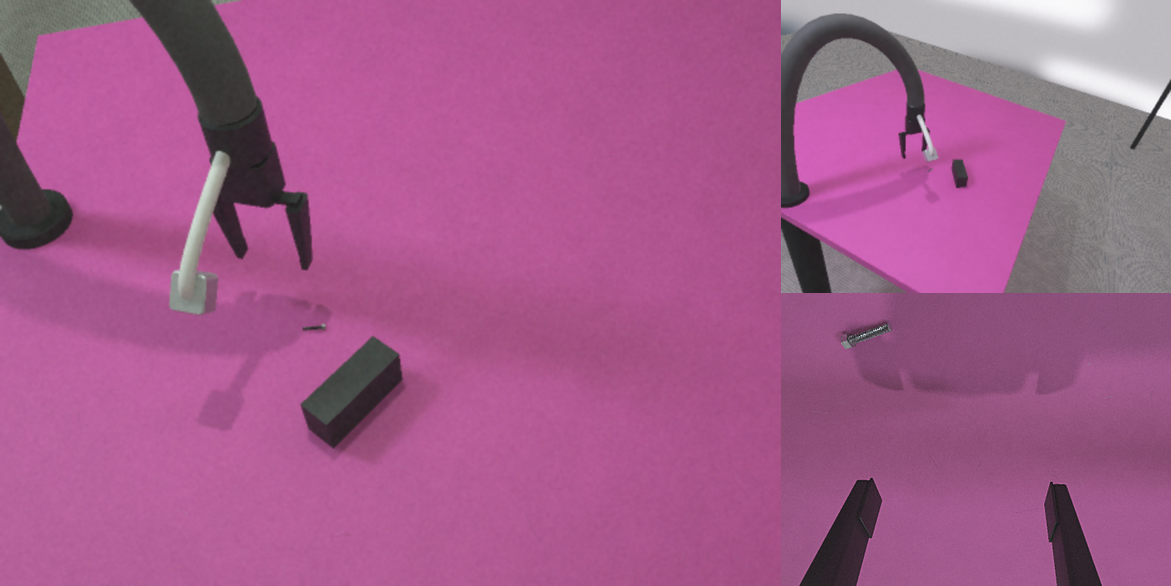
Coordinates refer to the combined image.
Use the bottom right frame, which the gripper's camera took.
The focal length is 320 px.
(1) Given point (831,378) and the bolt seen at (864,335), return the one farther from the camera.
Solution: point (831,378)
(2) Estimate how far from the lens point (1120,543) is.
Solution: 11.4 inches
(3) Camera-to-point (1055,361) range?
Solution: 6.1 inches
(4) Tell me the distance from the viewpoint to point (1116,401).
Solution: 6.7 inches
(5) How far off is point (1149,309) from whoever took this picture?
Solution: 5.3 inches
